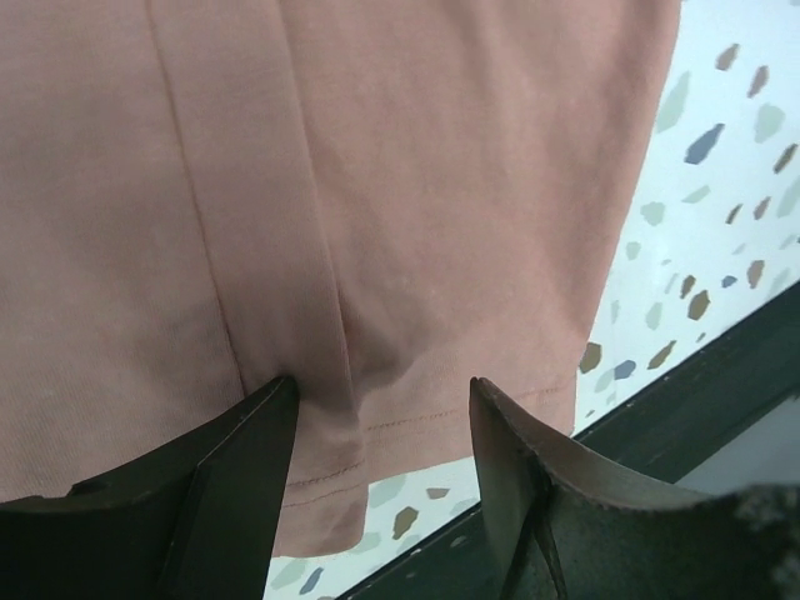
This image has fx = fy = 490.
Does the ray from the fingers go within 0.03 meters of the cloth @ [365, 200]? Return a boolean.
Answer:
false
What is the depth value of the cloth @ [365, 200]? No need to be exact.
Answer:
0.13 meters
